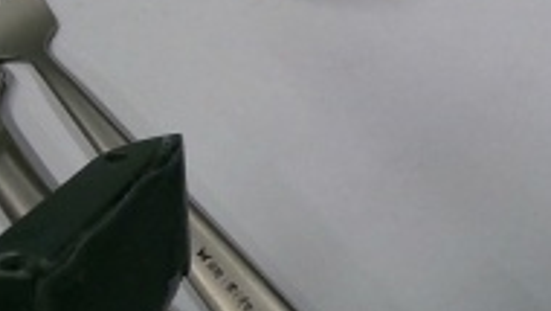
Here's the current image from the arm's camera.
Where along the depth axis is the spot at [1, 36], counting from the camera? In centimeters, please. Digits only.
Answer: 20.2
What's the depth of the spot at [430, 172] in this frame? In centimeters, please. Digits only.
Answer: 14.6
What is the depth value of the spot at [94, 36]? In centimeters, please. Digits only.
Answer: 19.8
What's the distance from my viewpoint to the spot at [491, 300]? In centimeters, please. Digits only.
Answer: 12.5
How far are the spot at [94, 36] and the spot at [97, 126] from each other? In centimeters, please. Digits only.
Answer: 3.8
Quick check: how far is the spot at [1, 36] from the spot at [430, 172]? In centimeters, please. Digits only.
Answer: 13.6
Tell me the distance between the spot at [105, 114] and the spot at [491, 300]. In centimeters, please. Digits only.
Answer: 11.0
